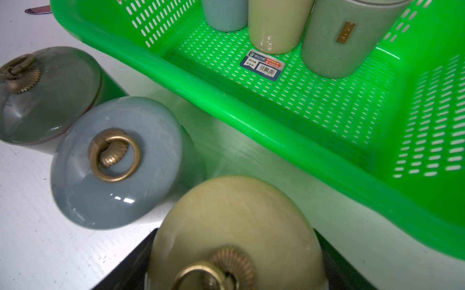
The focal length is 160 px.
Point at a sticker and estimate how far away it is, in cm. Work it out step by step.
Position in the image: (257, 61)
Endpoints: (245, 56), (280, 72)
Size in the image = sqrt((280 - 245)**2 + (72 - 56)**2) = 38 px
Actual size ~ 5.4 cm
Depth = focal length * actual size / size in the image = 160 * 5.4 / 38 = 22.7 cm
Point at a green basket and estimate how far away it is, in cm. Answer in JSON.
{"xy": [370, 130], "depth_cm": 18.8}
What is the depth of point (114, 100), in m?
0.11
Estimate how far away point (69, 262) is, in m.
0.15
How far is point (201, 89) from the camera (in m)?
0.10
